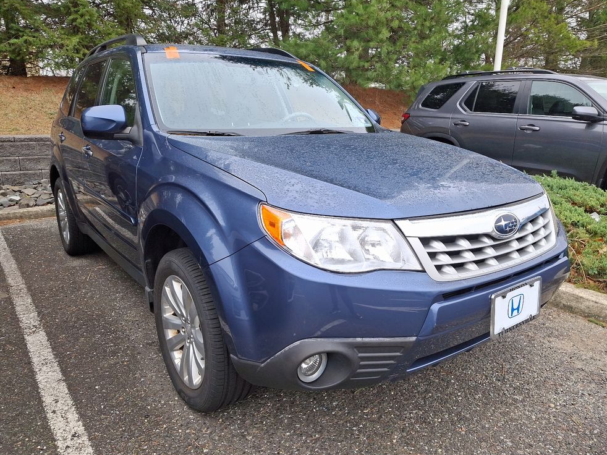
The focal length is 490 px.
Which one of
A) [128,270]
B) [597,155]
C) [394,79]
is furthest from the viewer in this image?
[394,79]

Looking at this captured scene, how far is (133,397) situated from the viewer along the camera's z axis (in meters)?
2.37

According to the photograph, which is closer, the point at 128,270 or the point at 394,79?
the point at 128,270

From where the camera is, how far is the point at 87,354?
277 centimetres

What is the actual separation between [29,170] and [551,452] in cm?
701

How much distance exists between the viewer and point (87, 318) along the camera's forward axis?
3229 mm

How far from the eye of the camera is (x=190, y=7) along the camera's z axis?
11.7m

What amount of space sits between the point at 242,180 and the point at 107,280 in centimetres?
246

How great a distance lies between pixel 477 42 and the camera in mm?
10224

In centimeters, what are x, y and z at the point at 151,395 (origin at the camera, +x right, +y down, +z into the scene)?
(-74, 82, 239)

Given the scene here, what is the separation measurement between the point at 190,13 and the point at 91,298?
9.80 metres

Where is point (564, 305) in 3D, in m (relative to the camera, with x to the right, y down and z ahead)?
(1.86, 0.56, 3.45)

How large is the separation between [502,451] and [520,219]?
3.20 ft

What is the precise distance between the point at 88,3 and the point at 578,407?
1004 centimetres

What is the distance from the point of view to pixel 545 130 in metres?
5.63

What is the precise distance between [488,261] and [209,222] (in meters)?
1.11

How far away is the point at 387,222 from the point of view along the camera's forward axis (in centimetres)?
176

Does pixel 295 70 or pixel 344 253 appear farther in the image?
pixel 295 70

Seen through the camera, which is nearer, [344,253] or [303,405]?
[344,253]

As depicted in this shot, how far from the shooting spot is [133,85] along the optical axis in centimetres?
282

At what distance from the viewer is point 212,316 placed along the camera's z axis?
6.42 feet

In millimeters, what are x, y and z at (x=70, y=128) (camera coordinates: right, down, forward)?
(-1815, -769, 3801)

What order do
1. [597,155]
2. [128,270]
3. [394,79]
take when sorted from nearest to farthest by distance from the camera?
[128,270], [597,155], [394,79]
